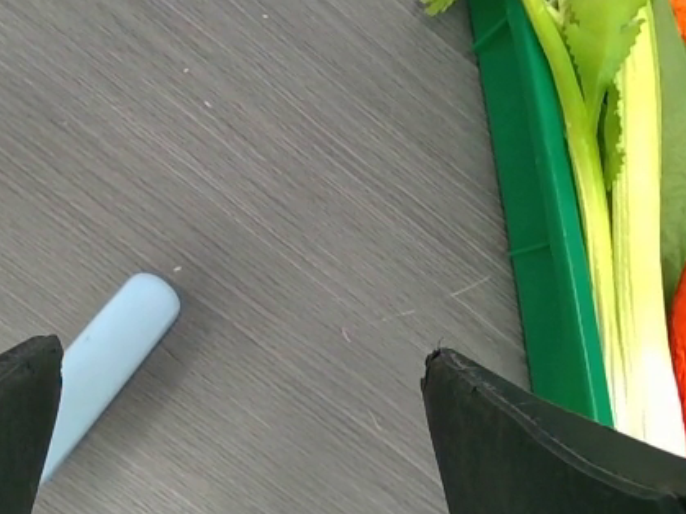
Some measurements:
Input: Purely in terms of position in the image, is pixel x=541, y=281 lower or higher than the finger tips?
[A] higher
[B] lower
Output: [A]
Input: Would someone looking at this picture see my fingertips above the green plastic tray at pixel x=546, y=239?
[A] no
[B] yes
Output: [A]
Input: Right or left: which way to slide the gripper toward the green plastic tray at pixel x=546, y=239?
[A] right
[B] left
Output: [A]
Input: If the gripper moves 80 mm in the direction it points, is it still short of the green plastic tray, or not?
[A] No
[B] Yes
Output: [B]
